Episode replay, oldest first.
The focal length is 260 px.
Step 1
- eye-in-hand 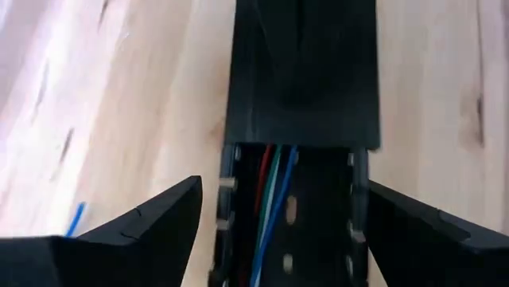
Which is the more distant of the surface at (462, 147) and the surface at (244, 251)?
the surface at (462, 147)
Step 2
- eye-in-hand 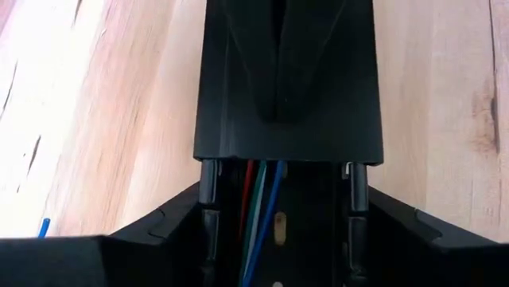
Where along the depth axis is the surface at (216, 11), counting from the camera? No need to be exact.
about 82 mm
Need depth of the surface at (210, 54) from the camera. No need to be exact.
about 79 mm
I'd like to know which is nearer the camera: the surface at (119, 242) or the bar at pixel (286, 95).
the surface at (119, 242)
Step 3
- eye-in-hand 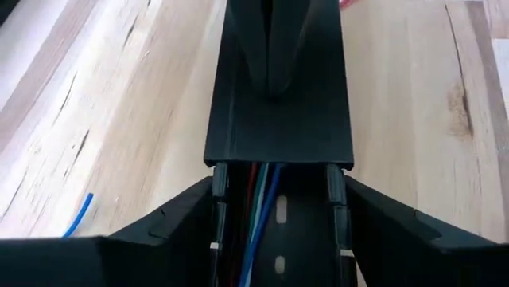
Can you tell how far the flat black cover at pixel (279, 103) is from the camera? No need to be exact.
about 96 mm
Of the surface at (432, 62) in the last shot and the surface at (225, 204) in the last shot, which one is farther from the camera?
the surface at (432, 62) in the last shot
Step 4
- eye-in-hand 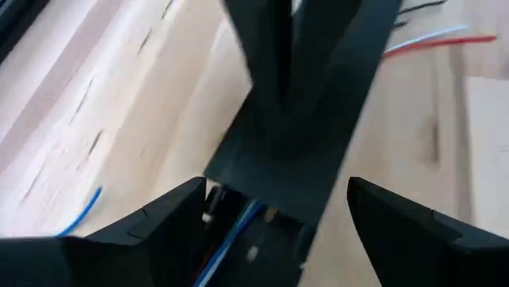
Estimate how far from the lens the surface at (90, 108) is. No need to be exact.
about 191 mm
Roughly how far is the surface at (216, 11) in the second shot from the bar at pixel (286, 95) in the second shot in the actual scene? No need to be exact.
about 39 mm
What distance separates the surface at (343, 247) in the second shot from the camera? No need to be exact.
about 80 mm
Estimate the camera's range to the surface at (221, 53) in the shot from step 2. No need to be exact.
about 79 mm
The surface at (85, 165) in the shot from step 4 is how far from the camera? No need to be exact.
about 170 mm
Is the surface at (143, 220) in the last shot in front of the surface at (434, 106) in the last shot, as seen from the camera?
yes
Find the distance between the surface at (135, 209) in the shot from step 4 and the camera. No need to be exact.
about 154 mm
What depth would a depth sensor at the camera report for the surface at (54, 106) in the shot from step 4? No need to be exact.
about 196 mm
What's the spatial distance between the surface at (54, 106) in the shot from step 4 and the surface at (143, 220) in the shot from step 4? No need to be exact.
about 187 mm
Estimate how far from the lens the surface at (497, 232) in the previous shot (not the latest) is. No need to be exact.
about 107 mm
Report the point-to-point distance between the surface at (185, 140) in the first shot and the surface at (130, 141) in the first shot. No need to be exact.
about 33 mm
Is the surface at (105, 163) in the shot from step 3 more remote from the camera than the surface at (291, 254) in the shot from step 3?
yes
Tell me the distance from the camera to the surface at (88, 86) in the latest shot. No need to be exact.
about 202 mm
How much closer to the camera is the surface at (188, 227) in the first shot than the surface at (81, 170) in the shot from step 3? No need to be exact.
59 mm
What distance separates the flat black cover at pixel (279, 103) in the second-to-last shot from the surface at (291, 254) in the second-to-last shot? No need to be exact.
about 59 mm
